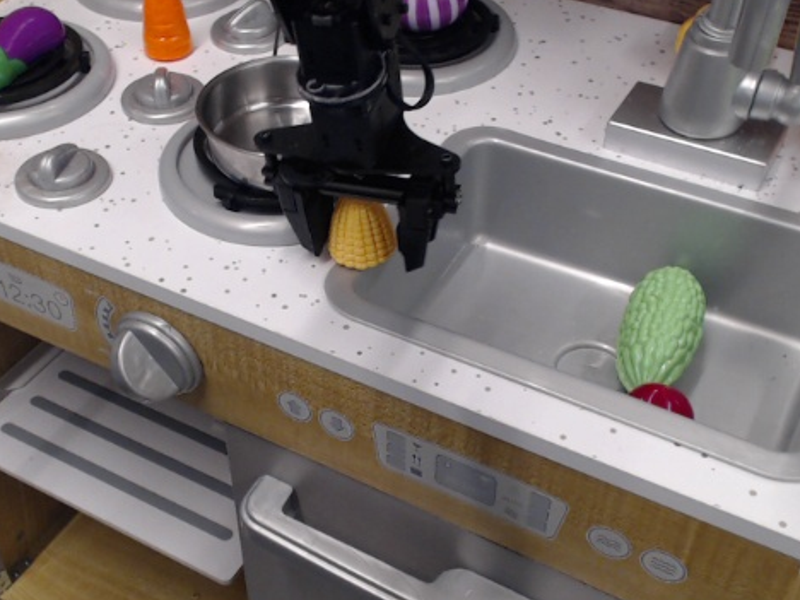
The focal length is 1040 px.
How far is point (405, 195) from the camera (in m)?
0.495
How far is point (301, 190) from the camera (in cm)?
50.9
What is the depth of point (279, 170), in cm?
51.0
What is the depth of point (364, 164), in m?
0.482
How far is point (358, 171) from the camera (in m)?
0.485
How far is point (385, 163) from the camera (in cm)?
48.4
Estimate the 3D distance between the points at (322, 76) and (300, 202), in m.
0.081
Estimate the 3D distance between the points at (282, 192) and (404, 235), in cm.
6.3
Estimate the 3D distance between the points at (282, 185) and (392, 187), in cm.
5.4
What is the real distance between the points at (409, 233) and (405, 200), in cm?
1.9
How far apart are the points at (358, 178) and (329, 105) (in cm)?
6.4
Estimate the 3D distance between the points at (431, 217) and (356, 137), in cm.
5.7
